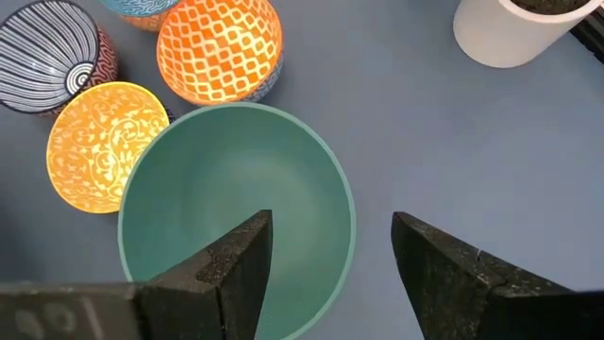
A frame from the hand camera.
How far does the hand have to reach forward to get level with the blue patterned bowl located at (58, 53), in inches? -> roughly 11.5 inches
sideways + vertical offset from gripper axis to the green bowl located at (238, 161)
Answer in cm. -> 6.3 centimetres to the left / 2.0 centimetres down
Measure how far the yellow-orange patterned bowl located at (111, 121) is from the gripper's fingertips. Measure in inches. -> roughly 11.7 inches
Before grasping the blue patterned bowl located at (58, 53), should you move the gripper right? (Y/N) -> N
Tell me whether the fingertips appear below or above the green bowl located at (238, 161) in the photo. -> below
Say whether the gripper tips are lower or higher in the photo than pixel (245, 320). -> higher
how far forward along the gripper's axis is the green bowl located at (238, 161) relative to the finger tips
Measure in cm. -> roughly 13.0 centimetres
